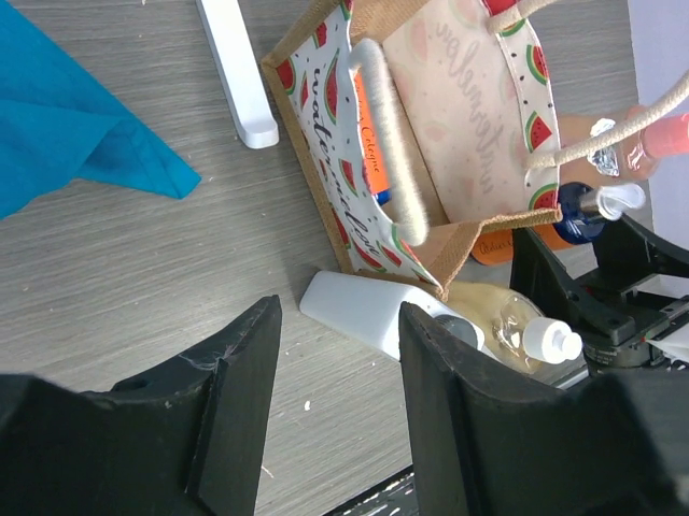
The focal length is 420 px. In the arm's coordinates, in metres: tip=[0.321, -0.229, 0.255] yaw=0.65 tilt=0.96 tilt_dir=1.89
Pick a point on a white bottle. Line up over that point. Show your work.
White bottle: pixel (360, 306)
Spot straight below the gripper: (224, 277)
Offset right in the picture ≈ 0.073 m
Offset up in the picture ≈ -0.016 m
Picture right, in the arm's axes = (cos(yaw), sin(yaw)) = (cos(0.65), sin(0.65)) = (0.796, 0.605)
Picture up, in the arm's axes = (-sin(yaw), cos(yaw)) = (-0.605, 0.796)
Move = offset right · picture right + offset up · picture up = 0.073 · (0.796, 0.605) + (-0.016) · (-0.605, 0.796) = (0.068, 0.031) m
Target = tip + move = (0.321, -0.229) + (0.068, 0.031) = (0.389, -0.198) m
Distance to move = √(0.068² + 0.031²) = 0.075 m
Lined up before the move (within 0.02 m)? 0.075 ≥ 0.02, so no
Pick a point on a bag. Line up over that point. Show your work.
Bag: pixel (352, 134)
Spot straight below the gripper: (224, 277)
Offset right in the picture ≈ 0.056 m
Offset up in the picture ≈ 0.097 m
Picture right, in the arm's axes = (cos(yaw), sin(yaw)) = (cos(0.65), sin(0.65)) = (0.796, 0.605)
Picture up, in the arm's axes = (-sin(yaw), cos(yaw)) = (-0.605, 0.796)
Move = offset right · picture right + offset up · picture up = 0.056 · (0.796, 0.605) + 0.097 · (-0.605, 0.796) = (-0.014, 0.111) m
Target = tip + move = (0.321, -0.229) + (-0.014, 0.111) = (0.307, -0.118) m
Distance to move = √((-0.014)² + 0.111²) = 0.112 m
Lined up before the move (within 0.02 m)? 0.112 ≥ 0.02, so no
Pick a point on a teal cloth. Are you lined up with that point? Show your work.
Teal cloth: pixel (66, 129)
Spot straight below the gripper: (224, 277)
Offset right in the picture ≈ -0.114 m
Offset up in the picture ≈ 0.106 m
Picture right, in the arm's axes = (cos(yaw), sin(yaw)) = (cos(0.65), sin(0.65)) = (0.796, 0.605)
Picture up, in the arm's axes = (-sin(yaw), cos(yaw)) = (-0.605, 0.796)
Move = offset right · picture right + offset up · picture up = -0.114 · (0.796, 0.605) + 0.106 · (-0.605, 0.796) = (-0.155, 0.015) m
Target = tip + move = (0.321, -0.229) + (-0.155, 0.015) = (0.166, -0.214) m
Distance to move = √((-0.155)² + 0.015²) = 0.156 m
Lined up (within 0.02 m)? 0.156 ≥ 0.02, so no
